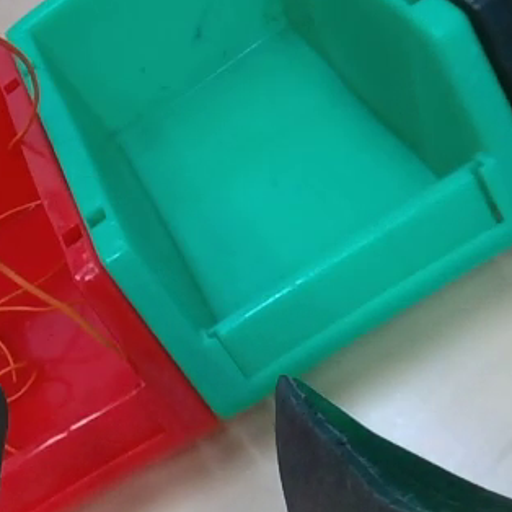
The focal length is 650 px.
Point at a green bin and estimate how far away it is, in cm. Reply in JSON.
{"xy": [291, 144], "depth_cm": 27.1}
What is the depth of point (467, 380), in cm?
20.4
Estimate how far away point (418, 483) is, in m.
0.09
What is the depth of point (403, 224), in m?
0.19
